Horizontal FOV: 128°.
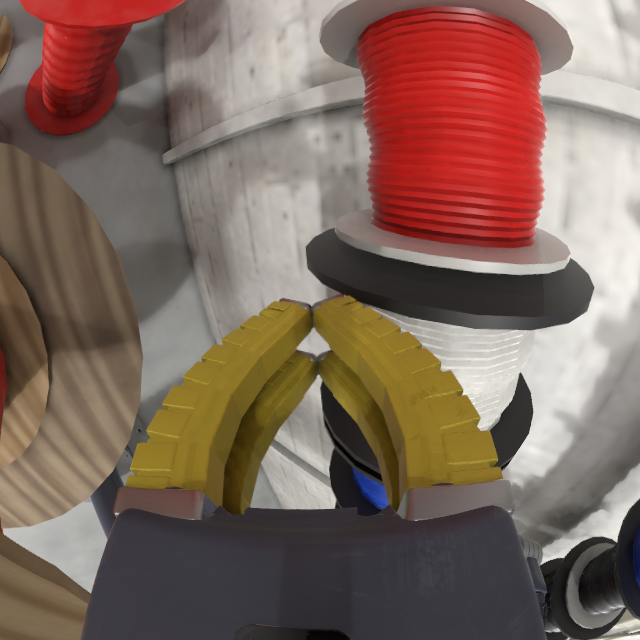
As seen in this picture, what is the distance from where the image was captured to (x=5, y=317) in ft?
0.763

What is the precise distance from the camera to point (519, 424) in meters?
0.227

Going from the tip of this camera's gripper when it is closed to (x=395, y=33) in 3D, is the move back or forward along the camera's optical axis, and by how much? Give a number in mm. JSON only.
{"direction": "back", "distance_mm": 42}

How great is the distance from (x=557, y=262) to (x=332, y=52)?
23.2 cm

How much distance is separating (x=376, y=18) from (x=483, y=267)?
6.75 inches

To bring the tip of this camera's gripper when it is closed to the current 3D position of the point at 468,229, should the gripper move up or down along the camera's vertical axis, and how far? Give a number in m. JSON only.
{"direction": "up", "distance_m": 0.064}

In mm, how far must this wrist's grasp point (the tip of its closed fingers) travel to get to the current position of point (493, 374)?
135

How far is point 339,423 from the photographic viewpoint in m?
0.264

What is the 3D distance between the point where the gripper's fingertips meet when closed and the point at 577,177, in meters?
0.397

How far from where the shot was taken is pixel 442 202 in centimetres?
14.7

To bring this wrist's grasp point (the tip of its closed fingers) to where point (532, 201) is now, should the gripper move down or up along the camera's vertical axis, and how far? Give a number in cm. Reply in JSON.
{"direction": "up", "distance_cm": 8.5}

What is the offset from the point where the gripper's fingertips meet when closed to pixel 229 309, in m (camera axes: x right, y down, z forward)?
(-0.323, -0.047, 0.844)

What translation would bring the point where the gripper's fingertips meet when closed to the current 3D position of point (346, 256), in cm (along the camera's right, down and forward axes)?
(2.1, -5.5, 5.4)

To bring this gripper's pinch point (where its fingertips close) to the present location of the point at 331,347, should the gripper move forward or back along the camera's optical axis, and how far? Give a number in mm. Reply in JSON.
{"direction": "back", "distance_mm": 25}

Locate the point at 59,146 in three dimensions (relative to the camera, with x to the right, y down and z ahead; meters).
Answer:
(-0.811, -0.540, 0.501)

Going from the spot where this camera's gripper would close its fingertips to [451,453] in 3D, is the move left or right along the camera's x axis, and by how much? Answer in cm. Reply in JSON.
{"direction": "right", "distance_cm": 3.4}

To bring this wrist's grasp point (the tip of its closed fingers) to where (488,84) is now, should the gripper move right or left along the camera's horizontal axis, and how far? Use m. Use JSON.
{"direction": "right", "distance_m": 0.095}

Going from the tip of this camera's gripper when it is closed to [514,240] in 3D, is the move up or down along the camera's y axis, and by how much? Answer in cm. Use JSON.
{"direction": "up", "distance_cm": 6.0}

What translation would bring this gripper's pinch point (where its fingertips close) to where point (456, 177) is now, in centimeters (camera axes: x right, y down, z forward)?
(7.9, -9.0, -1.2)

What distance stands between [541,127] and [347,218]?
175mm
